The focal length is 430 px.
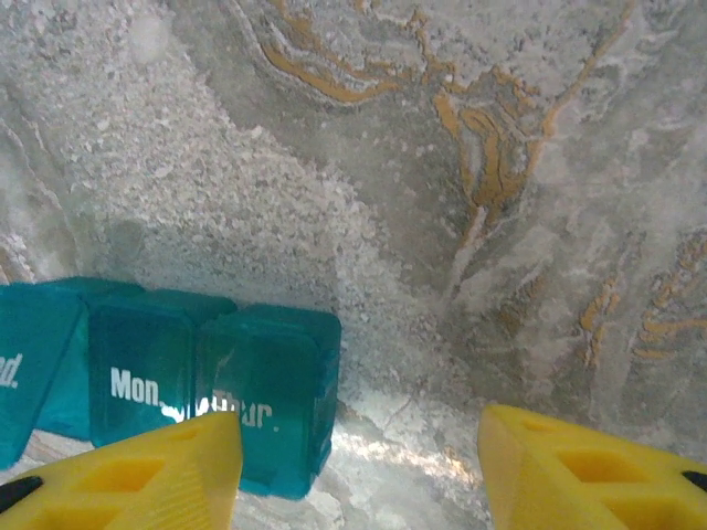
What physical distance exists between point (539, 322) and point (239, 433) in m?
0.07

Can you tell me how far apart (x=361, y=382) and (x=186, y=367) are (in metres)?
0.04

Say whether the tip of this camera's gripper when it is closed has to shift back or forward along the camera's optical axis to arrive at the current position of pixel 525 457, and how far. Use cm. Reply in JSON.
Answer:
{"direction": "back", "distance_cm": 2.3}

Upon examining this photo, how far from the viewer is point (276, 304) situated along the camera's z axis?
0.12m

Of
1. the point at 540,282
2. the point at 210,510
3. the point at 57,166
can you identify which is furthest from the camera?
the point at 57,166

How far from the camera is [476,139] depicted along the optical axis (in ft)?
0.32

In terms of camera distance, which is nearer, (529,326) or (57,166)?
(529,326)

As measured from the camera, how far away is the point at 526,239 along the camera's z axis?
0.10 metres

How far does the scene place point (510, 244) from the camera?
0.322 ft

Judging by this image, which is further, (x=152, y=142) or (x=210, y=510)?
(x=152, y=142)

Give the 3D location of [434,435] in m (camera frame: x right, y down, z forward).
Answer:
(0.020, 0.043, 0.109)

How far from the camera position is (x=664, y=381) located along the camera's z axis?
0.309ft

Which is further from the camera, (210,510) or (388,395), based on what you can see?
(388,395)

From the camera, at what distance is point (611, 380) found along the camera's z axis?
97 mm

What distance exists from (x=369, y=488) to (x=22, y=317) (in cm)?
9.6

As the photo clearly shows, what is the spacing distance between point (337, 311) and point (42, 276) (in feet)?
0.31

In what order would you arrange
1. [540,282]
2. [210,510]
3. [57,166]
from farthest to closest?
1. [57,166]
2. [540,282]
3. [210,510]

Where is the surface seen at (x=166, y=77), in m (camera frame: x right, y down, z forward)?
(-0.050, -0.050, 0.113)

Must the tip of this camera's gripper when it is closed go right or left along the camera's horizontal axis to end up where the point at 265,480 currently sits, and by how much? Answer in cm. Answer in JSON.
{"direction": "left", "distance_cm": 2.1}

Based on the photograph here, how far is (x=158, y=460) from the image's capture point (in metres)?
0.07

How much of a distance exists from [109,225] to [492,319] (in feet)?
0.35

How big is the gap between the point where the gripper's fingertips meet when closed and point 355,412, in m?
0.02

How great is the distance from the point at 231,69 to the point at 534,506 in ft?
0.37

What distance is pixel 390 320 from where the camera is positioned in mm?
108

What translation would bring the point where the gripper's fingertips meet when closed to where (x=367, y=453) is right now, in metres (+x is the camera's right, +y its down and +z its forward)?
(0.002, 0.014, 0.021)

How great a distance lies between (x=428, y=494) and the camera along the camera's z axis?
0.365 feet

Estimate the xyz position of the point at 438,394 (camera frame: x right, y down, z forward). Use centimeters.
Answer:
(2.1, 3.2, 10.7)
